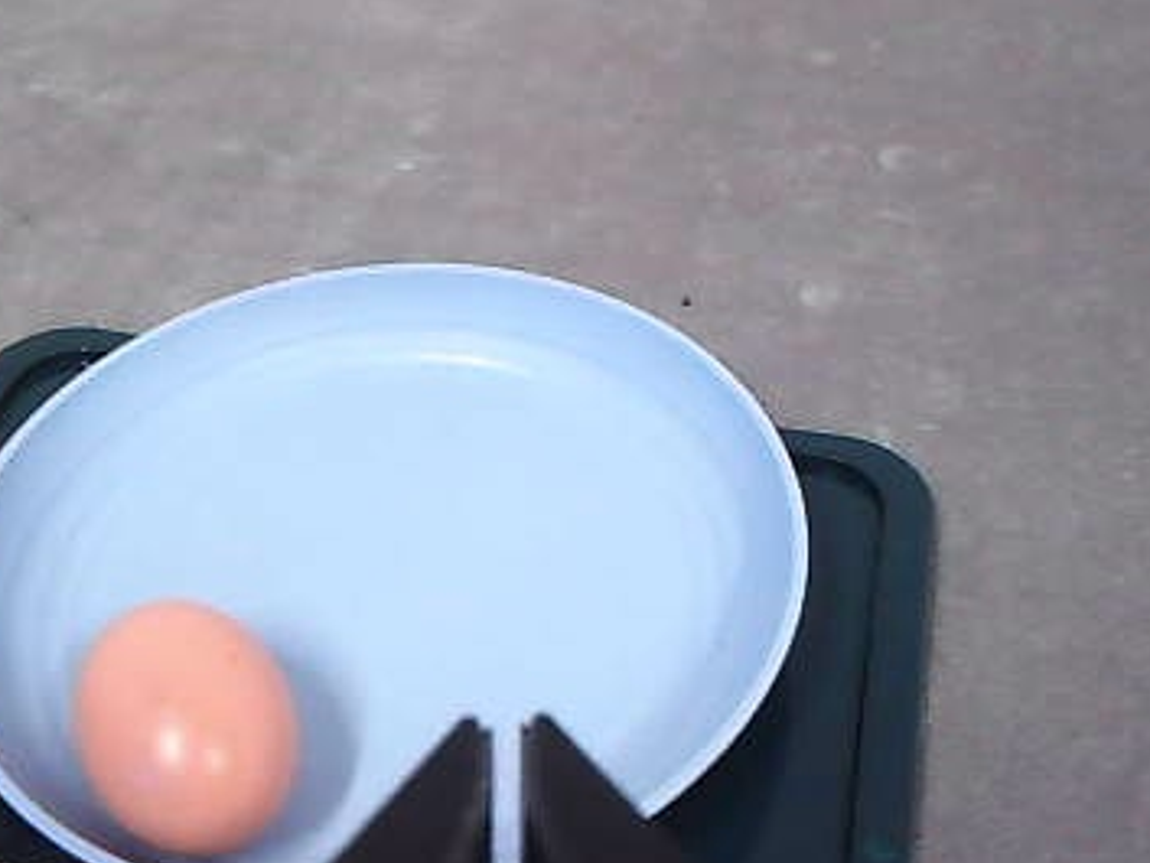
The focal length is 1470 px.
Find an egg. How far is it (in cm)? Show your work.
Pixel: (187, 721)
Edges: (185, 600), (185, 851)
Apparent size = 851 − 600 = 251 px
True size ≈ 5.0 cm
Distance = focal length × true size / apparent size = 1470 × 5.0 / 251 = 29.3 cm
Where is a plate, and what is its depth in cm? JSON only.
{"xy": [483, 493], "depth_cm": 37.9}
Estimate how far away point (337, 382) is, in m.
0.404
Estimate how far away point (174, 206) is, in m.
0.503
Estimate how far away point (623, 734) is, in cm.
32.4
